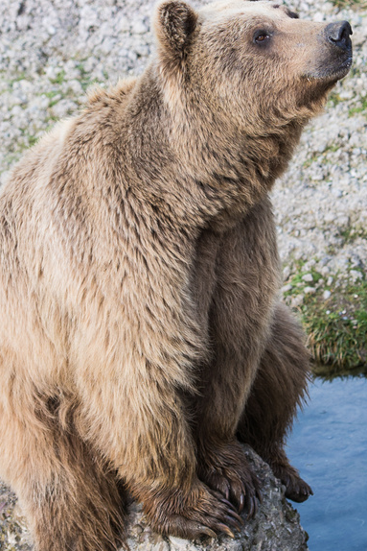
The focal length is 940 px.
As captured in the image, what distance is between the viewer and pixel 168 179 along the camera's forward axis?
15.0ft

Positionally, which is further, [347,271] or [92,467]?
[347,271]

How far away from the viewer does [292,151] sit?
4.78 metres

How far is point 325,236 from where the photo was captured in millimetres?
8806

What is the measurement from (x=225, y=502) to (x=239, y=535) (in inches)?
9.8

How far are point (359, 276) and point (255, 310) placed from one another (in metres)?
3.79

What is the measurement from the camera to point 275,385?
5560mm

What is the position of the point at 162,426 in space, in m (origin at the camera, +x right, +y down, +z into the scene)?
(-0.10, 0.72, 4.51)

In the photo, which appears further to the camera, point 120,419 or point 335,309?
point 335,309

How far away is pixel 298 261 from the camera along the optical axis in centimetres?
872

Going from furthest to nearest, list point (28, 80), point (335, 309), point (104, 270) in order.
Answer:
1. point (28, 80)
2. point (335, 309)
3. point (104, 270)

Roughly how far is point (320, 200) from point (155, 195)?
471 centimetres

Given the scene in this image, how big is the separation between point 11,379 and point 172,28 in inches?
77.4

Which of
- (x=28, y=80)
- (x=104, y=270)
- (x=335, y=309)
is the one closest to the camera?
(x=104, y=270)

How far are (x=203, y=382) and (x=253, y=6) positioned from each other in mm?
1949

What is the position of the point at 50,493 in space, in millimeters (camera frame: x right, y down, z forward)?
(-675, 1106, 4811)

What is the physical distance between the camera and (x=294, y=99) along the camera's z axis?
4.52 meters

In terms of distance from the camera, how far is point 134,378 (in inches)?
174

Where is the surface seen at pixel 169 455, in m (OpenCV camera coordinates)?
(-0.07, 0.87, 4.60)

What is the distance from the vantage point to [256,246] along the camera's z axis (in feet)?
16.0

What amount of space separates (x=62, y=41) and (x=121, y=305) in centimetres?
722

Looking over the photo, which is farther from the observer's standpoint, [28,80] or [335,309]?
[28,80]

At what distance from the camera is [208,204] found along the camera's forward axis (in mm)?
4582
